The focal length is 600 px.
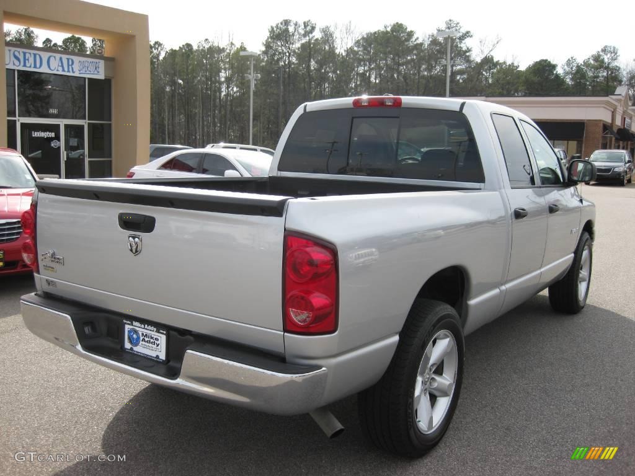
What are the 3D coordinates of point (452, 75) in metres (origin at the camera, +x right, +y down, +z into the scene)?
(16.27, -19.64, 72.44)

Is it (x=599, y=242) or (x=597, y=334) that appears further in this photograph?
(x=599, y=242)

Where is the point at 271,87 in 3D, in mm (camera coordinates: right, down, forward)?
(-5194, -16905, 67500)

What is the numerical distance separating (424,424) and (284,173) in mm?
2433

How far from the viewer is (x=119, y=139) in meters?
21.6

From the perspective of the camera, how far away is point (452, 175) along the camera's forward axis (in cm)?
420

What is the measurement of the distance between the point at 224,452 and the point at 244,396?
2.90 feet

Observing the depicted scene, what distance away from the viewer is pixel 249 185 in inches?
202

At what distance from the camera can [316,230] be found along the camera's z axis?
2.46 m

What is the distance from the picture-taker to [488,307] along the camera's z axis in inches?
156

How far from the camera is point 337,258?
2488mm

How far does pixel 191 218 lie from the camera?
2.70 meters

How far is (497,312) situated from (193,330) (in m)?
2.33

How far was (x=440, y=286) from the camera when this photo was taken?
385 centimetres

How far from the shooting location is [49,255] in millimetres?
3371

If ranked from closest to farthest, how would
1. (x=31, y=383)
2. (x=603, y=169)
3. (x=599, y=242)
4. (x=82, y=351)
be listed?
(x=82, y=351), (x=31, y=383), (x=599, y=242), (x=603, y=169)

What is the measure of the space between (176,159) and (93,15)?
9.92 m

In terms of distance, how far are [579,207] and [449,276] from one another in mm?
2557

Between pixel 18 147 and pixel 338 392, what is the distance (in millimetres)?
19666

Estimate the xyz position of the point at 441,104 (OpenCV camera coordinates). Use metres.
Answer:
(0.89, -0.96, 4.30)

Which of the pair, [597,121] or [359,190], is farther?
[597,121]

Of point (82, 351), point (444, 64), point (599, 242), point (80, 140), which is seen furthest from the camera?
point (444, 64)

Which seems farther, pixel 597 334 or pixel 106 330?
pixel 597 334
